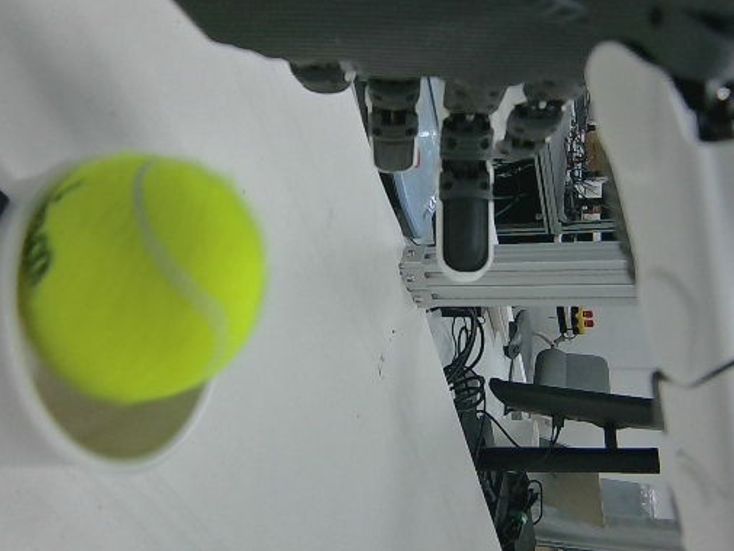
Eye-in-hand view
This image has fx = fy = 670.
**From where this photo was taken, how far away is pixel (494, 28) in meters? Just the number.**
0.083

**Is there a ball in view? Answer yes or no.**
Yes.

**Report the point-to-point distance between pixel (702, 32) and pixel (223, 58). (in meters) Just the number.**
0.391

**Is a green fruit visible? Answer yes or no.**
No.

